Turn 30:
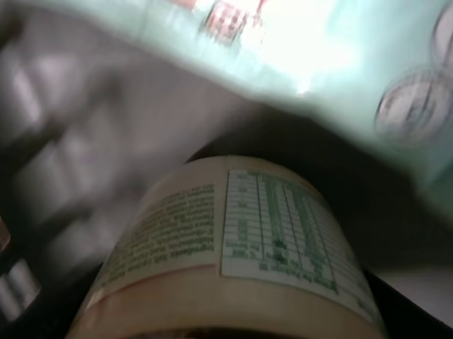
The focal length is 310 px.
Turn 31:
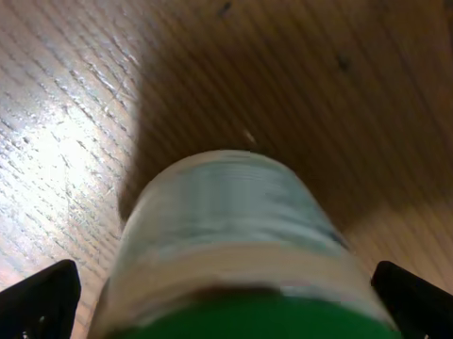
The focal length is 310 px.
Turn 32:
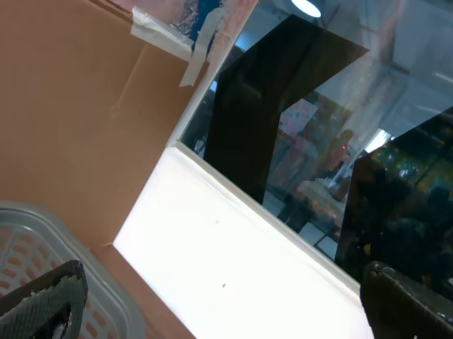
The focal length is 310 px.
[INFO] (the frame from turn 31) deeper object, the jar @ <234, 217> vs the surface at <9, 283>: surface at <9, 283>
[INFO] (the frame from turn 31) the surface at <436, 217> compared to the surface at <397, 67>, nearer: surface at <397, 67>
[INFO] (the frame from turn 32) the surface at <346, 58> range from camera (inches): 26
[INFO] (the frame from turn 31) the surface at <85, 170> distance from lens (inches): 4
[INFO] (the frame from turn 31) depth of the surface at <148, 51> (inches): 3
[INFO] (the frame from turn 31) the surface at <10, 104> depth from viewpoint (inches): 4
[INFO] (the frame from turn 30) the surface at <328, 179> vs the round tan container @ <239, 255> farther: surface at <328, 179>
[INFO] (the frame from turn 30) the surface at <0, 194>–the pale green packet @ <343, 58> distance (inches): 5
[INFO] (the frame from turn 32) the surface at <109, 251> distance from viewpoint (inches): 35
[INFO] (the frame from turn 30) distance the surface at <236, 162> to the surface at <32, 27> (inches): 3
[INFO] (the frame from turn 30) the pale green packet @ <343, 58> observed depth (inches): 2
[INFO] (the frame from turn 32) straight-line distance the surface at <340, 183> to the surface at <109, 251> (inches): 26
